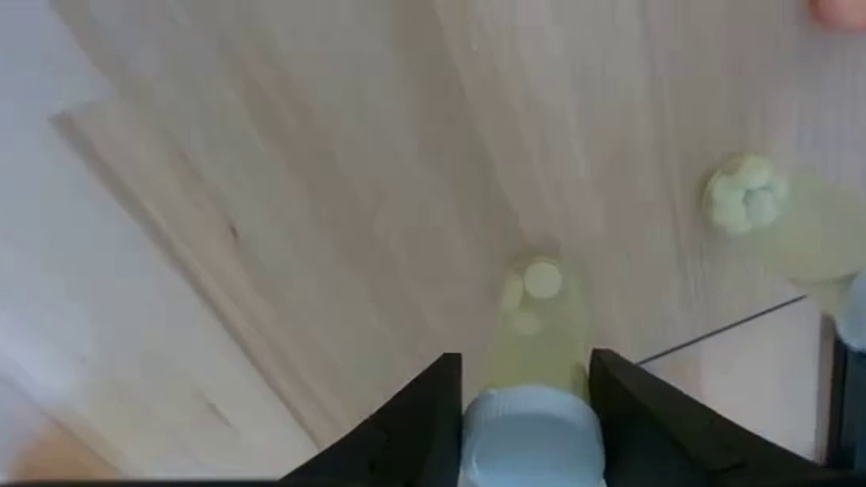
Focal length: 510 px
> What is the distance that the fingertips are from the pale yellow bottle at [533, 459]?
Approximately 2.5 cm.
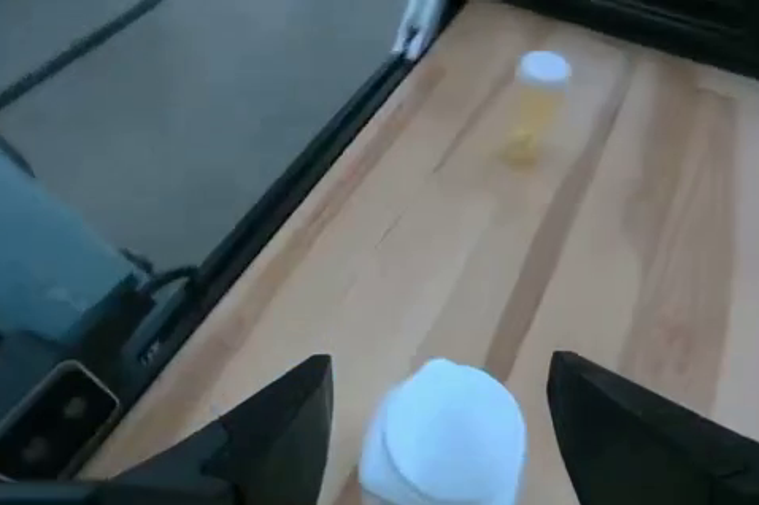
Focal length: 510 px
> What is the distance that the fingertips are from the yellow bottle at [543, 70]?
Approximately 22.1 cm.
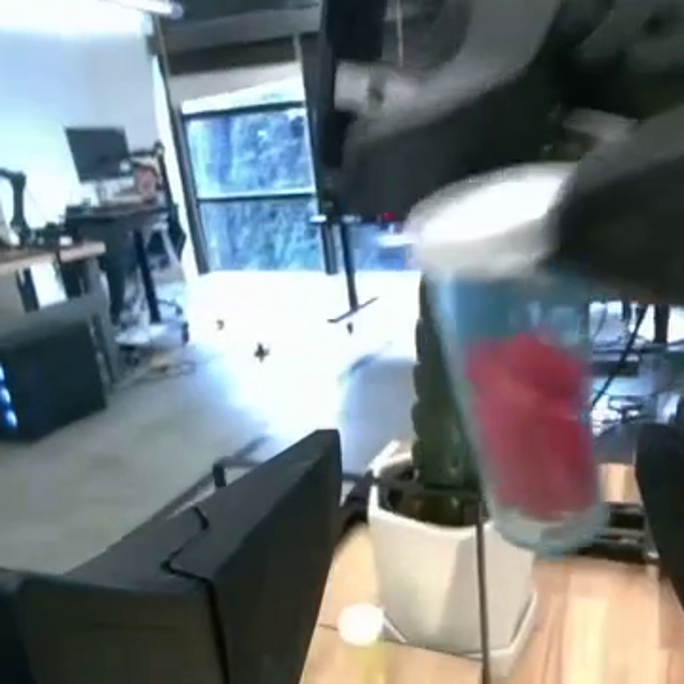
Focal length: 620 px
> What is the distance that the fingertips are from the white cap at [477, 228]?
Approximately 4.2 cm.
